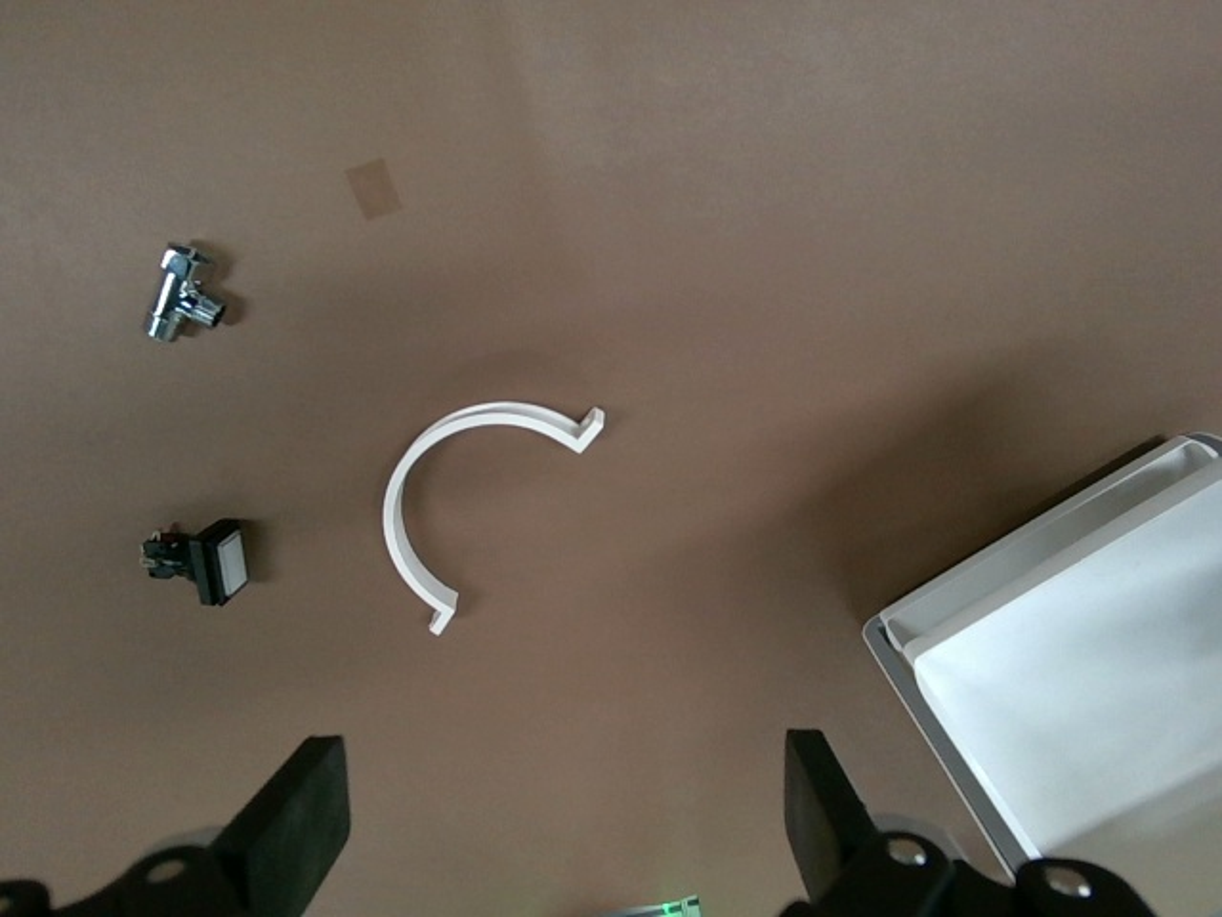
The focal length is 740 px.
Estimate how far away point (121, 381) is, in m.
0.47
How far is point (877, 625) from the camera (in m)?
0.56
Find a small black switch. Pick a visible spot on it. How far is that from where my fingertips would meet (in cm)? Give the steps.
Where the fingertips would meet: pixel (570, 746), depth ≈ 16.4 cm
Small black switch: pixel (201, 562), depth ≈ 48.3 cm
Ahead = object depth − fingertip depth = 48.3 − 16.4 = 31.9 cm
Right of the fingertips ≈ -26.3 cm
Down from the fingertips ≈ 0.1 cm
Total distance = √(ahead² + right² + down²) = √(31.9² + (-26.3)² + 0.1²) = 41.3 cm
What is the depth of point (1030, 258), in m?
0.47
